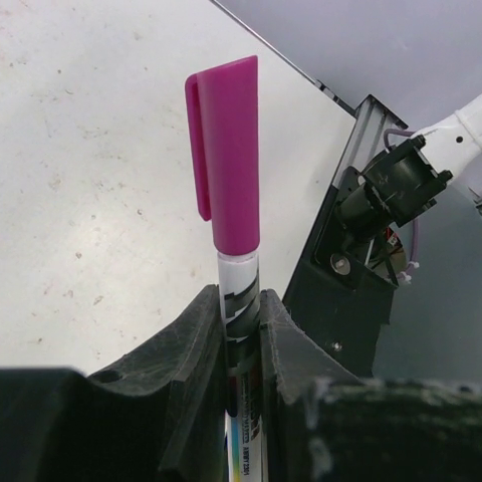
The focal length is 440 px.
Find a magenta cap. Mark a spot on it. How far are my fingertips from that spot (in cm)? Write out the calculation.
Where the fingertips would meet: pixel (242, 295), depth ≈ 14.9 cm
Magenta cap: pixel (223, 85), depth ≈ 8.1 cm
Forward = object depth - fingertip depth = 8.1 - 14.9 = -6.8 cm
Right of the fingertips ≈ -0.1 cm
Down from the fingertips ≈ -4.7 cm
Distance = sqrt(forward^2 + right^2 + down^2) = sqrt((-6.8)^2 + (-0.1)^2 + (-4.7)^2) = 8.3 cm
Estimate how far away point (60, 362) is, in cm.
33.8
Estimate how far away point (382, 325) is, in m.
0.531
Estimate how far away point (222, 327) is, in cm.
11.4
